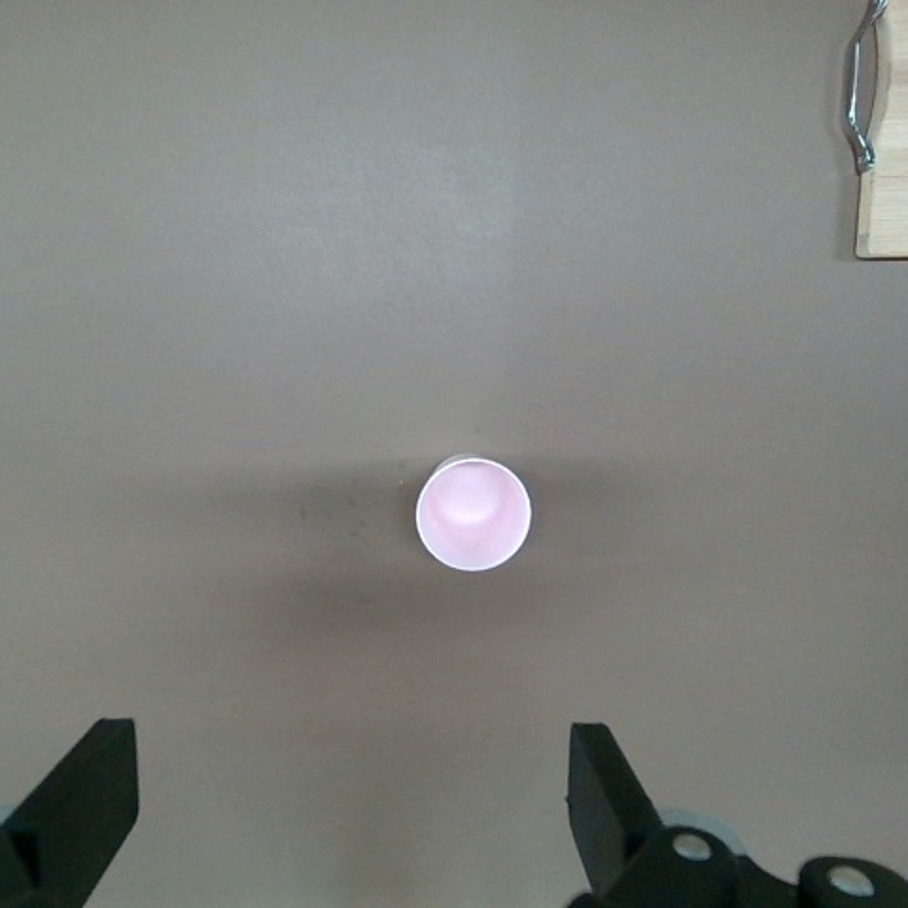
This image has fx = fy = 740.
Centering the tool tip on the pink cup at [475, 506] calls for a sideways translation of 6.5 centimetres right.
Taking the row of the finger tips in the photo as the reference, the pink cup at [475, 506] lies above it.
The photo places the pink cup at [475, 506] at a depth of 56.1 centimetres.
